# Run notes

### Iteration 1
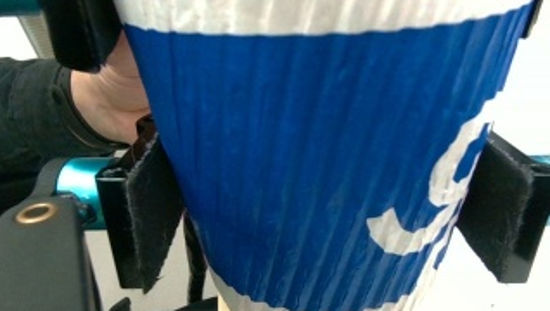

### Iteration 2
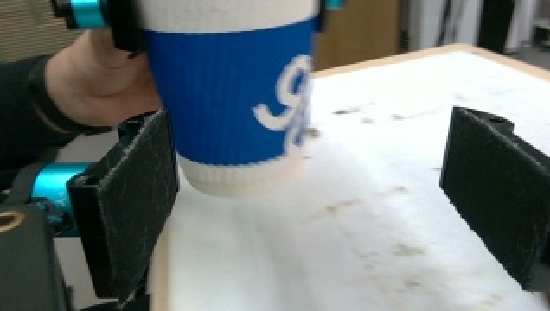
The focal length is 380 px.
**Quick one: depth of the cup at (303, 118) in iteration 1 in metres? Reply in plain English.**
I'd say 0.063 m.

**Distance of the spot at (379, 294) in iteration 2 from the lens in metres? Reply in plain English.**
0.249 m, roughly.

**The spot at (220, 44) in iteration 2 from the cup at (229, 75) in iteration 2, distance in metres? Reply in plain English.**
The distance is about 0.011 m.

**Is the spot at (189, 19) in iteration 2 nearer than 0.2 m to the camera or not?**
Yes

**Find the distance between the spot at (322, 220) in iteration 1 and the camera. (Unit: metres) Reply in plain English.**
Depth: 0.068 m.

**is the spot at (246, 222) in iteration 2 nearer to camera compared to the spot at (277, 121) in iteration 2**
No

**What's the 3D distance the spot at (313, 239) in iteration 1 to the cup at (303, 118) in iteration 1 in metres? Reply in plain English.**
0.023 m

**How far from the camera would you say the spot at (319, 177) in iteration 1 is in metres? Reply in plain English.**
Depth: 0.062 m.

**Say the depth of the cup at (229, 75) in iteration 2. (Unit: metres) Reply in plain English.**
0.130 m, roughly.

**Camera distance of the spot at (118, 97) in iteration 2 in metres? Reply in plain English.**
0.261 m.

